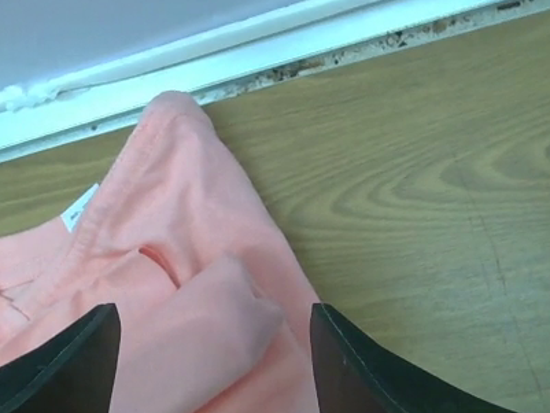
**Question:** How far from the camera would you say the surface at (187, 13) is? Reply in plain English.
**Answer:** I'd estimate 25.3 centimetres.

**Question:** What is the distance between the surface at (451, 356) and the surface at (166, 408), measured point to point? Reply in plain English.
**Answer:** About 11.8 centimetres, straight-line.

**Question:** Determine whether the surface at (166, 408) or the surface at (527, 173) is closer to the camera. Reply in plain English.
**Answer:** The nearer one is the surface at (166, 408).

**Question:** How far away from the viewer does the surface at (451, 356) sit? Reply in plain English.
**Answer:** Estimated at 22.3 centimetres.

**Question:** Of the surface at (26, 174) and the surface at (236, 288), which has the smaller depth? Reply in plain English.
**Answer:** That would be the surface at (236, 288).

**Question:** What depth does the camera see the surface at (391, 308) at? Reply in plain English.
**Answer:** That's 23.0 centimetres.

